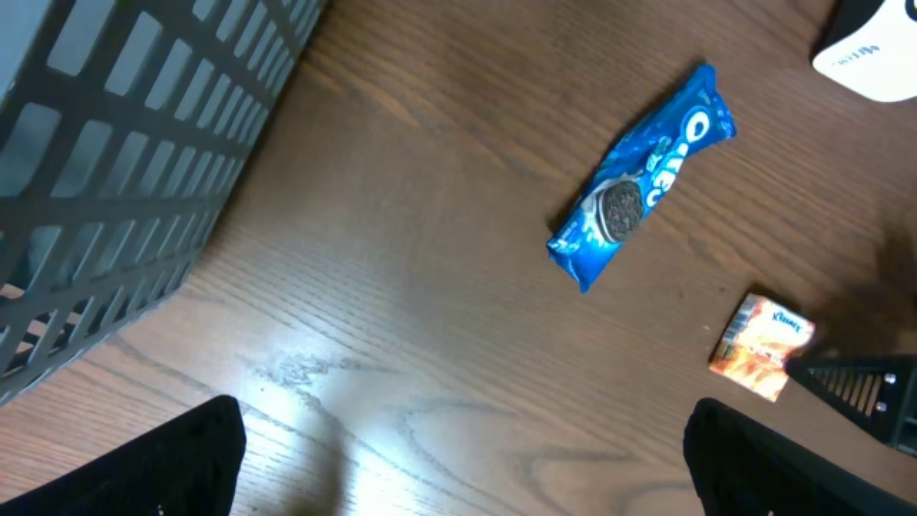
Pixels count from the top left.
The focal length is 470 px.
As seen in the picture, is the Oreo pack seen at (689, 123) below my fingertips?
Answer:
no
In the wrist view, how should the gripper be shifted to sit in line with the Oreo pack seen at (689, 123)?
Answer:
16.7 centimetres right and 1.2 centimetres up
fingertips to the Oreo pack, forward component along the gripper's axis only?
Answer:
about 27.6 centimetres
